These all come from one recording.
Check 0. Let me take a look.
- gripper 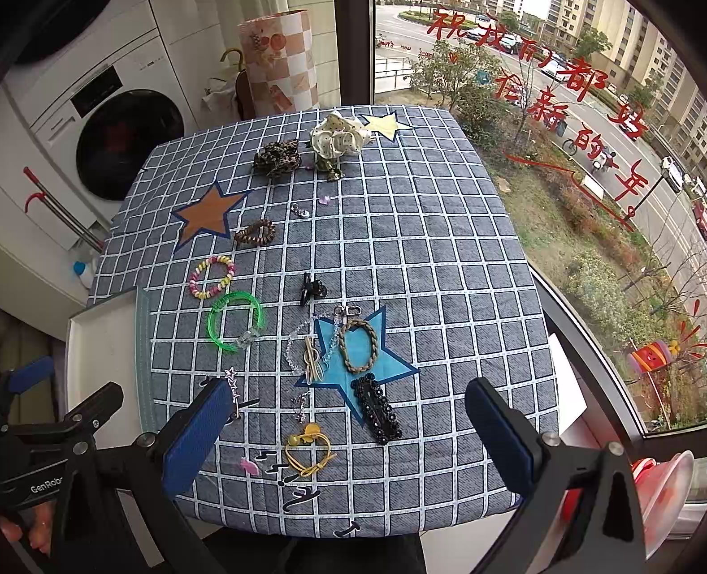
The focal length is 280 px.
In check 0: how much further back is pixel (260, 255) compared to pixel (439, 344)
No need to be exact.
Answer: Approximately 6 centimeters.
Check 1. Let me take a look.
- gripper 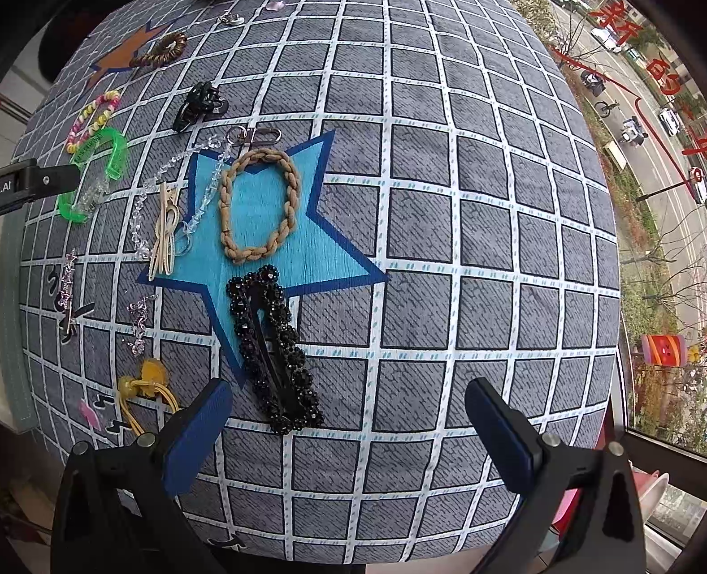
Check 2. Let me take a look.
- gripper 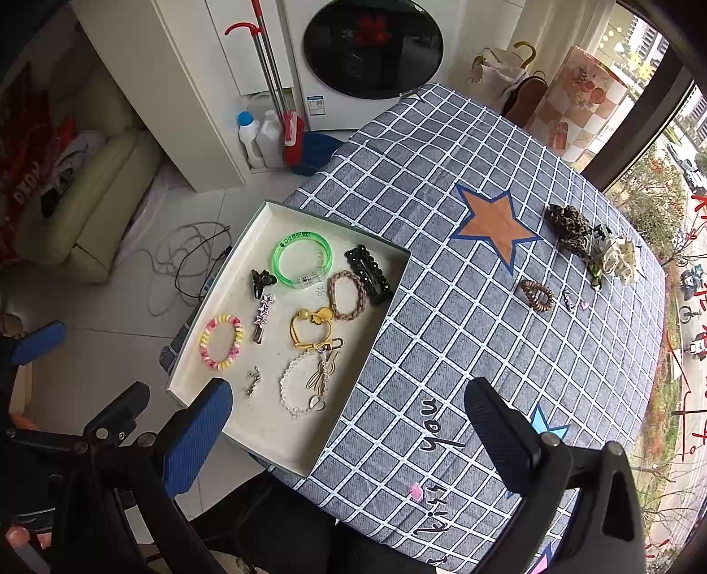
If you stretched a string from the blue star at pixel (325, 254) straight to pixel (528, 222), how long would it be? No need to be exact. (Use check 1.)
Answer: Somewhere around 12 centimeters.
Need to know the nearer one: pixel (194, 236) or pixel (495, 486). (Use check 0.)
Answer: Pretty sure it's pixel (495, 486).
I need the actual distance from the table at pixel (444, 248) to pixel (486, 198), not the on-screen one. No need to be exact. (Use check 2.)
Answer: They're about 13 centimeters apart.
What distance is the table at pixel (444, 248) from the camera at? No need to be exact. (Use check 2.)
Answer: The depth is 37 centimeters.
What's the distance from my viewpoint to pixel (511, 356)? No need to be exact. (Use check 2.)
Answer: 32 centimeters, roughly.
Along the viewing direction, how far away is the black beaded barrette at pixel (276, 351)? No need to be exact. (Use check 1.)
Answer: Maybe 12 centimeters.
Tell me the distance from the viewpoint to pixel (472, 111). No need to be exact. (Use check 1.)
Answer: 15 centimeters from the camera.
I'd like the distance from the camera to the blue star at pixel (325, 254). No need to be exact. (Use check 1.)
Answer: Around 13 centimeters.
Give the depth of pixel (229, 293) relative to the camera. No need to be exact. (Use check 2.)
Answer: Roughly 35 centimeters.
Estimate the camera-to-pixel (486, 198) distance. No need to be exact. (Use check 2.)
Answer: 39 centimeters from the camera.
